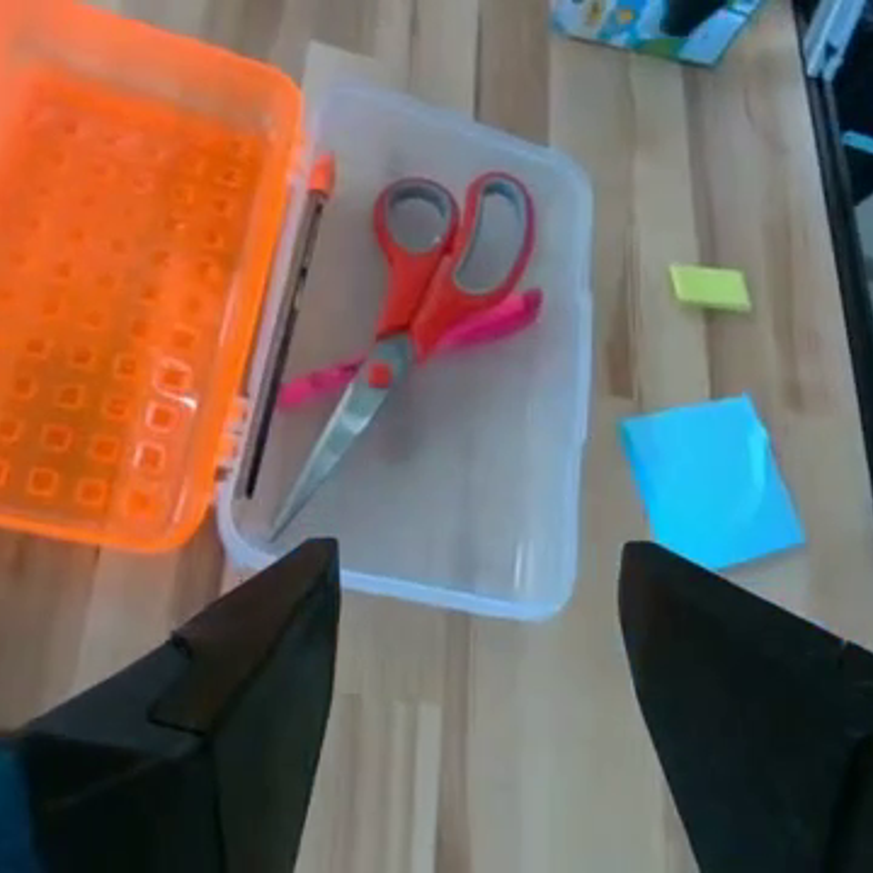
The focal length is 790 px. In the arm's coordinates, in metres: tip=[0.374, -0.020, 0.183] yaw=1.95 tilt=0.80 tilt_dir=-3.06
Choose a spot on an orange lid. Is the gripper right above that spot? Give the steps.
Orange lid: at (10, 396)
Going straight down, the gripper lands at: (295, 703)
Offset right in the image: about -0.114 m
Offset up in the image: about 0.106 m
Image right, in the arm's axes = (cos(yaw), sin(yaw)) = (cos(1.95), sin(1.95)) = (-0.370, 0.929)
Image up, in the arm's axes = (-sin(yaw), cos(yaw)) = (-0.929, -0.370)
Move = offset right * image right + offset up * image up = -0.114 * (-0.370, 0.929) + 0.106 * (-0.929, -0.370) = (-0.056, -0.145) m
Target = tip + move = (0.374, -0.020) + (-0.056, -0.145) = (0.318, -0.165) m
Length of the move = sqrt((-0.056)^2 + (-0.145)^2) = 0.155 m
Lined up (within 0.02 m)? 0.155 >= 0.02, so no
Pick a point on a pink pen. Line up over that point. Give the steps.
Pink pen: at (510, 316)
Going straight down, the gripper lands at: (295, 703)
Offset right in the image: about 0.083 m
Offset up in the image: about 0.166 m
Image right, in the arm's axes = (cos(yaw), sin(yaw)) = (cos(1.95), sin(1.95)) = (-0.370, 0.929)
Image up, in the arm's axes = (-sin(yaw), cos(yaw)) = (-0.929, -0.370)
Move = offset right * image right + offset up * image up = 0.083 * (-0.370, 0.929) + 0.166 * (-0.929, -0.370) = (-0.185, 0.016) m
Target = tip + move = (0.374, -0.020) + (-0.185, 0.016) = (0.189, -0.004) m
Length of the move = sqrt((-0.185)^2 + 0.016^2) = 0.186 m
Lined up already (within 0.02 m)? 0.186 >= 0.02, so no
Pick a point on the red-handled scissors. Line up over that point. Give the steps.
Red-handled scissors: at (457, 265)
Going straight down, the gripper lands at: (295, 703)
Offset right in the image: about 0.054 m
Offset up in the image: about 0.180 m
Image right, in the arm's axes = (cos(yaw), sin(yaw)) = (cos(1.95), sin(1.95)) = (-0.370, 0.929)
Image up, in the arm's axes = (-sin(yaw), cos(yaw)) = (-0.929, -0.370)
Move = offset right * image right + offset up * image up = 0.054 * (-0.370, 0.929) + 0.180 * (-0.929, -0.370) = (-0.187, -0.016) m
Target = tip + move = (0.374, -0.020) + (-0.187, -0.016) = (0.187, -0.036) m
Length of the move = sqrt((-0.187)^2 + (-0.016)^2) = 0.188 m
Lined up already (within 0.02 m)? 0.188 >= 0.02, so no
